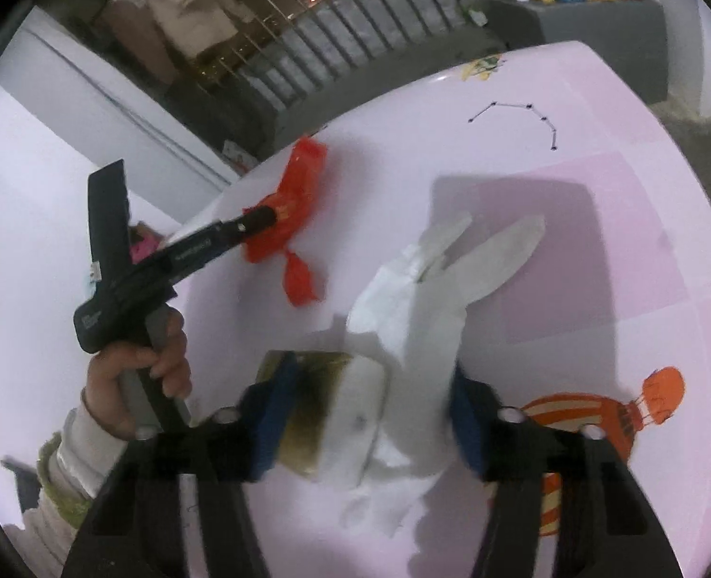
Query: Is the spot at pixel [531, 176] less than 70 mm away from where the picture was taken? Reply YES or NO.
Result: NO
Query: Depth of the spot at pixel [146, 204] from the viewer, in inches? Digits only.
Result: 38.2
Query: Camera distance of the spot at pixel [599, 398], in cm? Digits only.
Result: 6.2
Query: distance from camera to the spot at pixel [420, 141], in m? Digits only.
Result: 0.153
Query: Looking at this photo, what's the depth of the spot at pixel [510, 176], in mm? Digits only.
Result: 112
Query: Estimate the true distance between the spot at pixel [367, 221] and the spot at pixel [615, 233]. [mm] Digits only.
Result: 119
